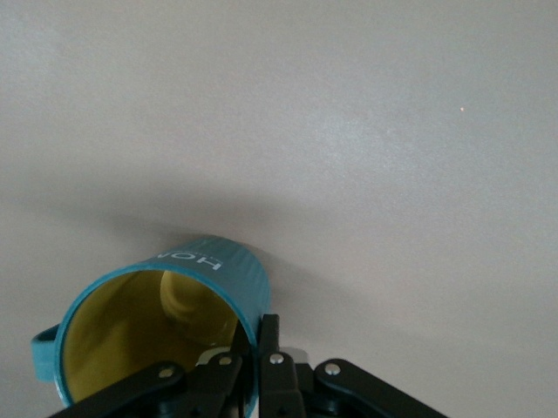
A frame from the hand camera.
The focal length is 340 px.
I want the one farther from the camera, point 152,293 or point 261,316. It's point 152,293.
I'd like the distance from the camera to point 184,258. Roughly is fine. About 15 cm from the camera.
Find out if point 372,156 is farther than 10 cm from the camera yes
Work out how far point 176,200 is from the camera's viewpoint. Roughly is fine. Somewhere near 22 cm.
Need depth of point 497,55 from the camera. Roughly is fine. Somewhere near 21 cm.
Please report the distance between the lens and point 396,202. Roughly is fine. 22 cm from the camera.
